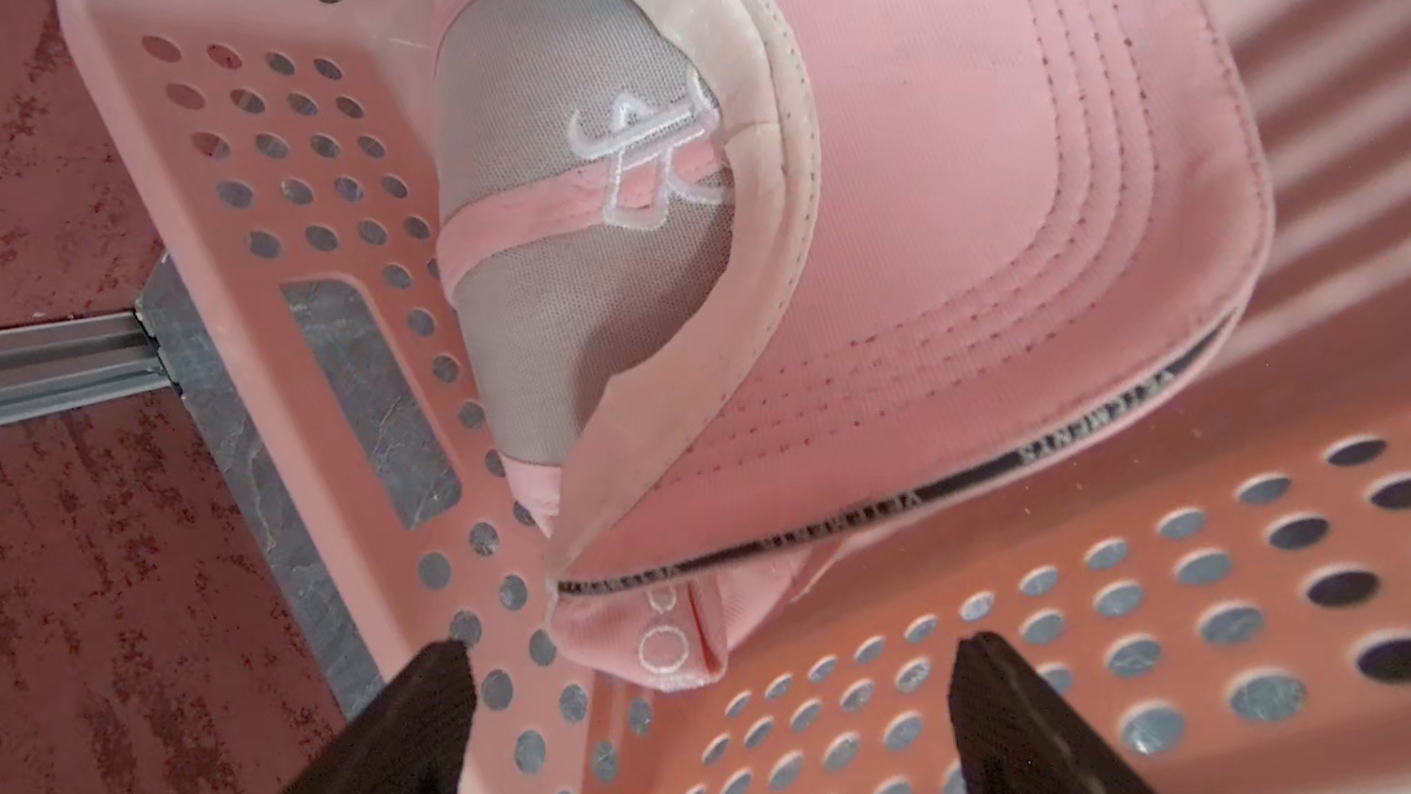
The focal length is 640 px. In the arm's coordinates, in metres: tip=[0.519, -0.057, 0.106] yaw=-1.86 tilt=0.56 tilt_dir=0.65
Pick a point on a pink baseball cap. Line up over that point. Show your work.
Pink baseball cap: pixel (861, 202)
Spot straight below the gripper: (849, 472)
Gap right in the image: about 0.006 m
Gap up in the image: about 0.064 m
Image right, in the arm's axes = (cos(yaw), sin(yaw)) = (cos(-1.86), sin(-1.86)) = (-0.285, -0.958)
Image up, in the arm's axes = (-sin(yaw), cos(yaw)) = (0.958, -0.285)
Move = gap right * image right + gap up * image up = 0.006 * (-0.285, -0.958) + 0.064 * (0.958, -0.285) = (0.060, -0.024) m
Target = tip + move = (0.519, -0.057) + (0.060, -0.024) = (0.579, -0.081) m
Distance to move = sqrt(0.060^2 + (-0.024)^2) = 0.065 m
Lined up already (within 0.02 m)? 0.065 >= 0.02, so no
